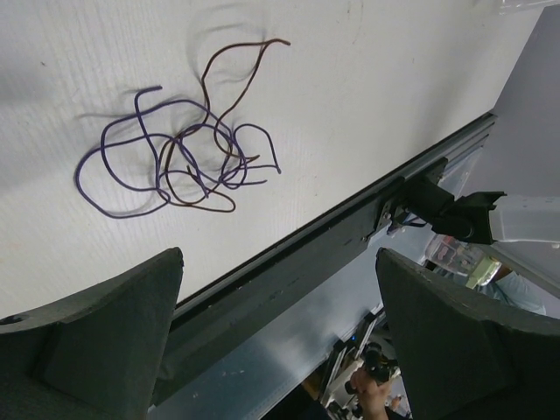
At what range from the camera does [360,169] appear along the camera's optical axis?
0.437 metres

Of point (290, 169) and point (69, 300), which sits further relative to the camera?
point (290, 169)

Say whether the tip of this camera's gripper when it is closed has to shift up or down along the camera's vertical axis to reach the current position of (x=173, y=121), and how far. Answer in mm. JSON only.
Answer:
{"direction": "up", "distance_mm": 78}

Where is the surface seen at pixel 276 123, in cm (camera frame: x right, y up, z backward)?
(-0.5, 7.6, -28.6)

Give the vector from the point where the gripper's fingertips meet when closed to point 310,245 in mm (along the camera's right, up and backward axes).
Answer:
(38, -23, -307)

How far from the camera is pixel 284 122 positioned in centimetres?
29.3

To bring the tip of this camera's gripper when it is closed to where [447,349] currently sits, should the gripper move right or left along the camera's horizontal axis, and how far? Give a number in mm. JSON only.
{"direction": "right", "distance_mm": 43}

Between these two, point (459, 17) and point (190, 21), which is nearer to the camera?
point (190, 21)

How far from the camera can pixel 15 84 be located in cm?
15.5

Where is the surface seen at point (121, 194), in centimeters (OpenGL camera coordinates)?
(-10.6, 1.4, -22.4)

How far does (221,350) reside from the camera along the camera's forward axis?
1.475 feet

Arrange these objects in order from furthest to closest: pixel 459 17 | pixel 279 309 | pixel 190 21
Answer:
pixel 279 309, pixel 459 17, pixel 190 21

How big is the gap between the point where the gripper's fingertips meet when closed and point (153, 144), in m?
0.124

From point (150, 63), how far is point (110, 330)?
157mm

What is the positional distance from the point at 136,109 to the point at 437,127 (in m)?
0.479

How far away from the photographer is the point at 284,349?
2.082ft

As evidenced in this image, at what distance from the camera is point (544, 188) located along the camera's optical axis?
72.3 centimetres

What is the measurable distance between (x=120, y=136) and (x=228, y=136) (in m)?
0.080

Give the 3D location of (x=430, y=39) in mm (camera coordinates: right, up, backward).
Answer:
(163, 194, -375)

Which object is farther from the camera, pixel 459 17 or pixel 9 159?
pixel 459 17

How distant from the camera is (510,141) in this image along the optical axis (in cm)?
72.7

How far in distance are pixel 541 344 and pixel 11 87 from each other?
20.8cm

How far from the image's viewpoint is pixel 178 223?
274 millimetres

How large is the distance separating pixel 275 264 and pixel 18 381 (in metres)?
0.368

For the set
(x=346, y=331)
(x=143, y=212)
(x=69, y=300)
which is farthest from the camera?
(x=346, y=331)

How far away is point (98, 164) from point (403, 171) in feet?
1.481

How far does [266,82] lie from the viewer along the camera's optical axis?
25.4 centimetres
